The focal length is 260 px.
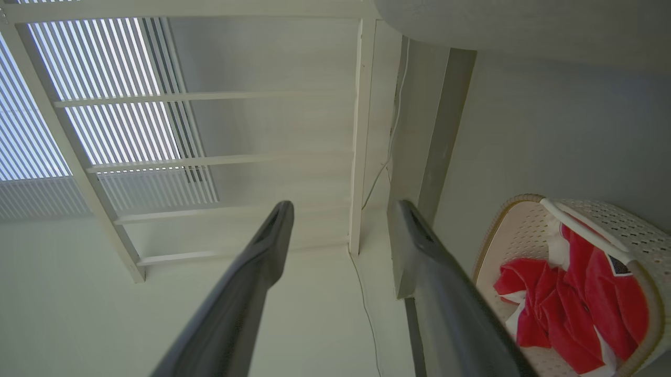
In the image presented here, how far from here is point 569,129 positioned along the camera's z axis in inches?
15.92

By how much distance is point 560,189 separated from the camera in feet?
1.392

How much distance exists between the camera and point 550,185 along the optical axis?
1.453 feet

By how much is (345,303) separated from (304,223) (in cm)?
36.2

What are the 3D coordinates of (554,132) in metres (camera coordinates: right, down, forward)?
(0.375, -0.093, 0.429)

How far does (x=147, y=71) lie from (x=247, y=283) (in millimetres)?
887

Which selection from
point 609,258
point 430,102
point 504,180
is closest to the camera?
point 609,258

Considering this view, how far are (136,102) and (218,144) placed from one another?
317 mm

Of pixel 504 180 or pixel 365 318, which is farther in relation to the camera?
pixel 365 318

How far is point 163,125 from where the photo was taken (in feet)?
2.580

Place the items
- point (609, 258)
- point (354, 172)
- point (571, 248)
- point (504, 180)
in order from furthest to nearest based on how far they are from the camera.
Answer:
point (354, 172)
point (504, 180)
point (571, 248)
point (609, 258)

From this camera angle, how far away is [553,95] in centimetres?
42.4

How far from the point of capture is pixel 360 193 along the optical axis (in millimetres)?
938

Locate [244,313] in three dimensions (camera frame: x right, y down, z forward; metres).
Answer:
(-0.024, 0.033, 0.065)

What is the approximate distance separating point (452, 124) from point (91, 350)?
56.66 inches

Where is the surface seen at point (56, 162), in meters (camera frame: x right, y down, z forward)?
(-1.069, -0.093, 0.930)

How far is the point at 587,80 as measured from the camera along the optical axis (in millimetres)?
368

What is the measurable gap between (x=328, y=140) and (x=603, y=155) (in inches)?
32.88

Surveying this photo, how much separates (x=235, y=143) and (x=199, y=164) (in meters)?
0.236

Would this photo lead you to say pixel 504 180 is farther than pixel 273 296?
No

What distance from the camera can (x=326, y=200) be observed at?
3.811ft

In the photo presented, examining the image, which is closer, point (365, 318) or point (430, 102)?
point (430, 102)

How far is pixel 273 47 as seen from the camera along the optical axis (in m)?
0.867
